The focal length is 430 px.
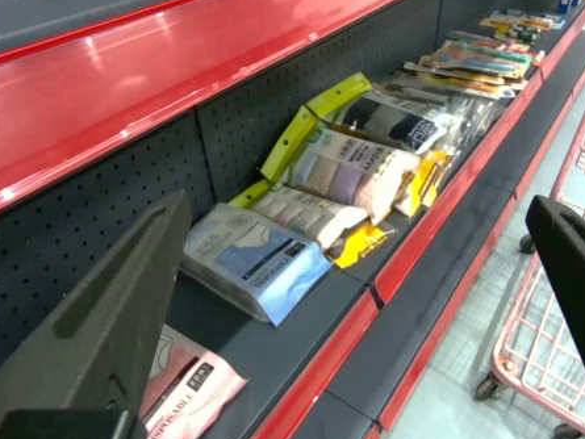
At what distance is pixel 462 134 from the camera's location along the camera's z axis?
29.96 inches

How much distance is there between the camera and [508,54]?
99.8cm

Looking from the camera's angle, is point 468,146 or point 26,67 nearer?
point 26,67

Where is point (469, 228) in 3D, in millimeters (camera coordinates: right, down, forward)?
(463, 24, 1077)

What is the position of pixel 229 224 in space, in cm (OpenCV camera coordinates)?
(-8.6, 0.8, 60.5)

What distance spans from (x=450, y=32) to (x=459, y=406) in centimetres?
95.9

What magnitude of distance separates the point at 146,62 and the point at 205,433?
37.5cm

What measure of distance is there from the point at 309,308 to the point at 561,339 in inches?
31.98

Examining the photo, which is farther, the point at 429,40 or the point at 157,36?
the point at 429,40

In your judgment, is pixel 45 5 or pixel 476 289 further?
pixel 476 289

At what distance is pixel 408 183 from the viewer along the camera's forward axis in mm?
632

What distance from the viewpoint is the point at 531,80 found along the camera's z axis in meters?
0.945

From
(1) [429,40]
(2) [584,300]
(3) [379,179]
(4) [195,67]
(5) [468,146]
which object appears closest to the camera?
(2) [584,300]

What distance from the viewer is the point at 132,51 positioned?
0.519 ft

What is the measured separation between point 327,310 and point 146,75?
41.1cm

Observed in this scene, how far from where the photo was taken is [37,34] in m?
0.138

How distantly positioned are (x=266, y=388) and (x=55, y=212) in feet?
1.013

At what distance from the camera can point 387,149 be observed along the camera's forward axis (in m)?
0.637

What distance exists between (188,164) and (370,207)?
270 millimetres

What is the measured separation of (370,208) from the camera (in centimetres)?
60.4

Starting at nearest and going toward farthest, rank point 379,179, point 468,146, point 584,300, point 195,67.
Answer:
point 584,300 < point 195,67 < point 379,179 < point 468,146

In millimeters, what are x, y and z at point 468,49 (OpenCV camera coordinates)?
(440, -424, 1037)

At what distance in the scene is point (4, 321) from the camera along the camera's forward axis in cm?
49.0
